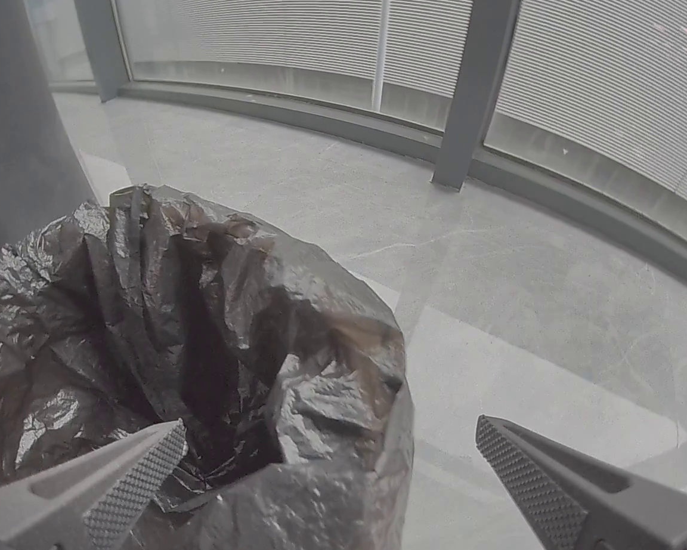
(1) distance from camera to the surface at [362, 331]? [inches]
Solution: 4.2 inches
(2) What's the distance to the surface at [412, 519] from the camera position? [inches]
Solution: 10.0 inches
(3) When you look at this picture and think about how far things are from the camera, which would you say is nearer, the surface at [435, 479] or the surface at [86, 218]?
Solution: the surface at [86, 218]
